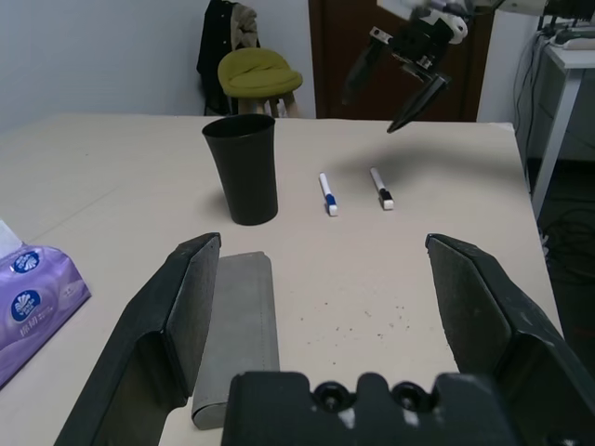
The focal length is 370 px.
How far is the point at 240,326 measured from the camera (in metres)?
0.274

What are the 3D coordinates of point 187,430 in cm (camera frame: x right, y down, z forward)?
(-7.2, 13.7, 23.7)

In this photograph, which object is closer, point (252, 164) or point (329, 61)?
point (252, 164)

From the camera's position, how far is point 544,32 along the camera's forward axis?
5.396ft

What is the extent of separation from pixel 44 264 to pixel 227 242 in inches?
6.85

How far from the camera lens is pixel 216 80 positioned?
2.118 m

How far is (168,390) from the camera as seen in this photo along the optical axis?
0.084 metres

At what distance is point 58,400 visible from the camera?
10.41 inches

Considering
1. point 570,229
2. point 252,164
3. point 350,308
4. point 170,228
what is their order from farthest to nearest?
point 570,229 → point 170,228 → point 252,164 → point 350,308

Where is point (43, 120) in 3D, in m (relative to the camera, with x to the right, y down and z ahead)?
(-0.727, -0.295, 1.030)

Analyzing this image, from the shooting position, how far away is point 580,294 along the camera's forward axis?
1.208m

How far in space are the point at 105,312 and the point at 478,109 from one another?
7.209 ft

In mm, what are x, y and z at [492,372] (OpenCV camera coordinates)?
(44, 33, 80)

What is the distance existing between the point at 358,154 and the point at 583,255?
1.282m

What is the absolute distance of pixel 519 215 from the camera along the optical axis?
0.396 meters

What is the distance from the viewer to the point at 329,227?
42.0 centimetres

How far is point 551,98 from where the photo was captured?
1780 millimetres

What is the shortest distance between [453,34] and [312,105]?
202.8 centimetres

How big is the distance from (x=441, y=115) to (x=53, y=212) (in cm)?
210.5

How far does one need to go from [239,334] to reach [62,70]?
170.4 centimetres

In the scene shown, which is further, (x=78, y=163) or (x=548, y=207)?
(x=548, y=207)

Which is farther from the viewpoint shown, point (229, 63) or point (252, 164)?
point (229, 63)

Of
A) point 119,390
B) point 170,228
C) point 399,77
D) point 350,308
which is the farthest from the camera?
point 399,77
